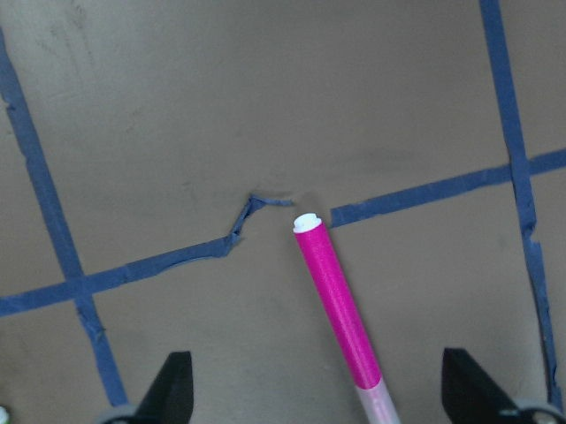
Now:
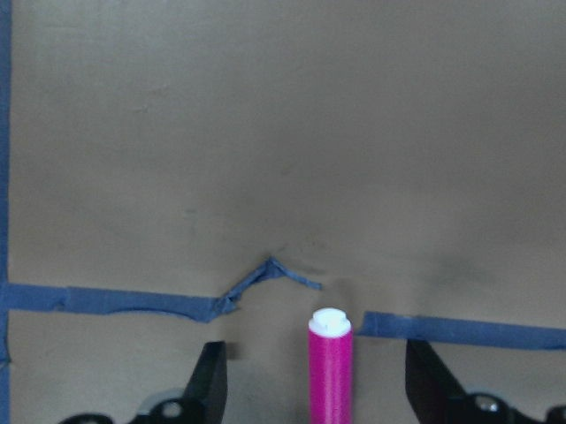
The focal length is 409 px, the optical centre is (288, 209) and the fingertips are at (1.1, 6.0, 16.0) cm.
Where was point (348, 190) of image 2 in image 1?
[285, 131]
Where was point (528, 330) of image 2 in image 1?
[451, 181]
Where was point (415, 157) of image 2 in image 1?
[321, 92]
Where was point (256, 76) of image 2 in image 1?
[195, 77]
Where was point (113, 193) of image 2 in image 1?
[131, 191]
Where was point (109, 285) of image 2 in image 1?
[151, 254]
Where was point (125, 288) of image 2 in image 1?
[162, 252]
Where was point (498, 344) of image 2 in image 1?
[434, 199]
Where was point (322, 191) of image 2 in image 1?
[267, 138]
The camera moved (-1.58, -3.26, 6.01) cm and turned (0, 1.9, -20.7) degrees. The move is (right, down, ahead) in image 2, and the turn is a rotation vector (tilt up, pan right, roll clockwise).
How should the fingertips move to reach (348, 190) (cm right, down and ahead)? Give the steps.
Match in image 1: (285, 131)
Lens distortion: small
Without the rotation = (285, 131) rotated by (0, -1.9, 20.7) degrees = (299, 133)
Parallax in y = 133 - 190 = -57 px
Pixels from centre = 133 - 209 = -76 px
Depth = (focal length * move down - pixels from centre * move ahead) / parallax = (409 * (-3.26) - (-76) * 6.01) / (-57) = (-1333.34 - (-456.76)) / (-57) = -876.58 / (-57) = 15.4 cm
Right of the camera = (x - centre x) * depth / focal length = (348 - 288) * 15.4 / 409 = 2.3 cm
Down from the camera = (y - centre y) * depth / focal length = (190 - 209) * 15.4 / 409 = -0.7 cm
Offset = (right, down, depth) - fingertips = (2.3, -0.7, 15.4) - (1.1, 6.0, 16.0) = (1.2, -6.7, -0.6) cm
Would the fingertips close on that exact spot? no
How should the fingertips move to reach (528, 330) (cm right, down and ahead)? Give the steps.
Match in image 1: (451, 181)
Lens distortion: small
Without the rotation = (451, 181) rotated by (0, -1.9, 20.7) degrees = (435, 238)
Parallax in x = 435 - 528 = -93 px
Pixels from centre = 435 - 288 = 147 px
Depth = (focal length * move right - pixels from centre * move ahead) / parallax = (409 * (-1.58) - 147 * 6.01) / (-93) = (-646.22 - 883.47) / (-93) = -1529.69 / (-93) = 16.4 cm
Right of the camera = (x - centre x) * depth / focal length = (528 - 288) * 16.4 / 409 = 9.6 cm
Down from the camera = (y - centre y) * depth / focal length = (330 - 209) * 16.4 / 409 = 4.9 cm
Offset = (right, down, depth) - fingertips = (9.6, 4.9, 16.4) - (1.1, 6.0, 16.0) = (8.5, -1.1, 0.4) cm
Would the fingertips close on that exact spot? no
